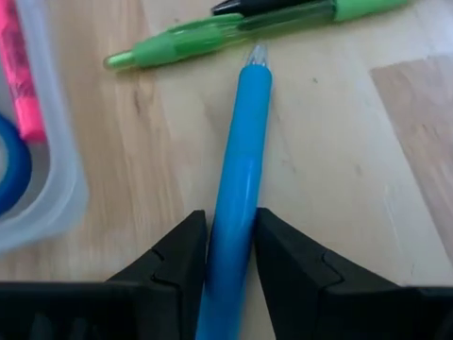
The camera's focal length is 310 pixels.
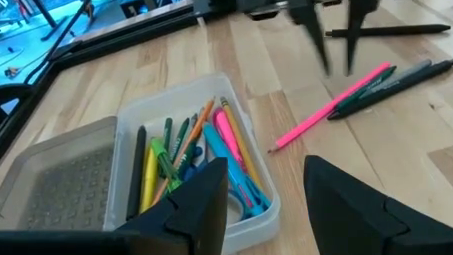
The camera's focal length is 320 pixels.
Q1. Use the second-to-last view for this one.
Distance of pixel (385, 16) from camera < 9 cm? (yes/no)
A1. no

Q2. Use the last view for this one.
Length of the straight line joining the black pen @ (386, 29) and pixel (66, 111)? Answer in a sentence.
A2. That's roughly 47.9 cm.

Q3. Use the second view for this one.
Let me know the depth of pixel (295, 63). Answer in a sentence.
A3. It's roughly 41.3 cm from the lens.

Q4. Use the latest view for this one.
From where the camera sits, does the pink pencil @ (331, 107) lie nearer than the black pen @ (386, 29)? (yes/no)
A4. yes

